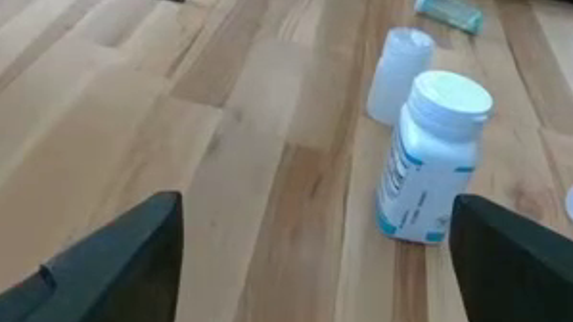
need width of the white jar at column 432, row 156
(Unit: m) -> 0.041 m.
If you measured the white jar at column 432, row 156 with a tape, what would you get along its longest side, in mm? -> 89 mm.
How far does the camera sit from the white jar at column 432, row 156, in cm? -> 30.1 cm.
